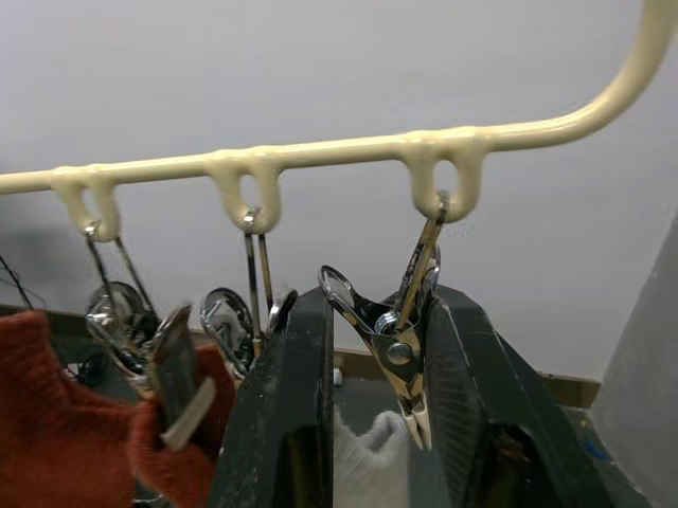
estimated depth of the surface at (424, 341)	9.3 cm
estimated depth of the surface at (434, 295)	8.9 cm
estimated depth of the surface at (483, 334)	7.4 cm
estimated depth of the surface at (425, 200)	8.8 cm
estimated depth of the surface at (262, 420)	6.2 cm
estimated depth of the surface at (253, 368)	7.3 cm
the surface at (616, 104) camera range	7.9 cm
